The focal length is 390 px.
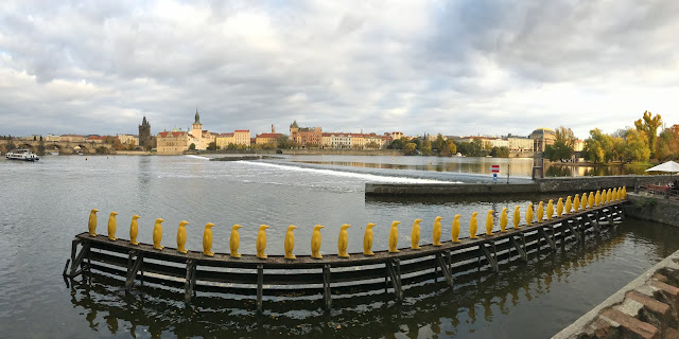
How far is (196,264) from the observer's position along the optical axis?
10.4 metres

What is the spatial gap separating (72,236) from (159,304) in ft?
36.2

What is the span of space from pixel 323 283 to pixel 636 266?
1255cm

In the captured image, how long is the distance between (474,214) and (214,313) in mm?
8623

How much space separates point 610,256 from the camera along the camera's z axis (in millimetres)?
16078

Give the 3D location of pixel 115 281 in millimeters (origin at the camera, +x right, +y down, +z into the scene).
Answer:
(-7002, 3493, 12180)

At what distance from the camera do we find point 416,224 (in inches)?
442

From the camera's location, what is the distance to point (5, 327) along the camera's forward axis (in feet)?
30.1

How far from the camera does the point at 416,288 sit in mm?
11969

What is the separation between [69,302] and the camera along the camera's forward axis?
10.7m

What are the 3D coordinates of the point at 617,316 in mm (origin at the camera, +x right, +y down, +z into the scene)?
(4415, 2329, 6188)

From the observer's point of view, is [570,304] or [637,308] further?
[570,304]

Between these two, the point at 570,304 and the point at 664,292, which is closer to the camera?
the point at 664,292

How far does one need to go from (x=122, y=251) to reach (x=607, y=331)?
39.5 feet

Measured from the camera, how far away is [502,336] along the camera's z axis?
9.12 m

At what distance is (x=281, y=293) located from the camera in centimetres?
1097

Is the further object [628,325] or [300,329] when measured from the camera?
[300,329]

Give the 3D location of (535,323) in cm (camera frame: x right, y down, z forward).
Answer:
(492, 388, 981)

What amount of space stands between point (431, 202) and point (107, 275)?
22.8 metres

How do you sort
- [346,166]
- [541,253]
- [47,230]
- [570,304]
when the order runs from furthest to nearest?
1. [346,166]
2. [47,230]
3. [541,253]
4. [570,304]

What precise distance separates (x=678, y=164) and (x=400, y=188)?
1958 cm

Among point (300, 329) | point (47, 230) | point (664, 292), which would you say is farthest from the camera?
point (47, 230)

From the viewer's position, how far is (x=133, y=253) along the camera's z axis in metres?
11.1
